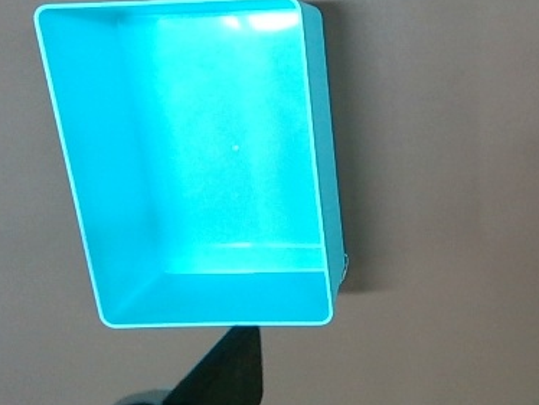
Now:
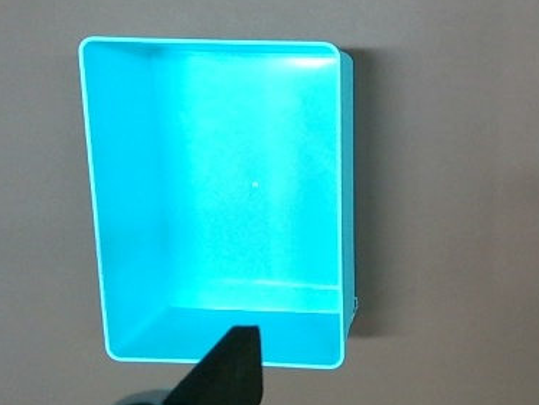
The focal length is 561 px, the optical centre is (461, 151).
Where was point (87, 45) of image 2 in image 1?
[42, 13]
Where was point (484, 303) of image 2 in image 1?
[475, 253]
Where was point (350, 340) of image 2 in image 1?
[341, 295]
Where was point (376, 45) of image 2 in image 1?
out of view
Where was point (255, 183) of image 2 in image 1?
[234, 146]
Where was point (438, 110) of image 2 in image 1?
[413, 59]
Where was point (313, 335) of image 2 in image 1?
[302, 293]
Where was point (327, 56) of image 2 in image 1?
[290, 10]
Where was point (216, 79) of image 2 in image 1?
[184, 42]
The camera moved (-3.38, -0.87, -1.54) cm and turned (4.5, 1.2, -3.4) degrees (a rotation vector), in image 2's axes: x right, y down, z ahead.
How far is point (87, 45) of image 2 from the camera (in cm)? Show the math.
In image 1: (42, 13)
Lens distortion: too large to triangulate
Estimated depth ≈ 51.2 cm
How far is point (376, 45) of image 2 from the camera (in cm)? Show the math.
In image 1: out of view, so can't triangulate
Estimated depth ≈ 60.0 cm
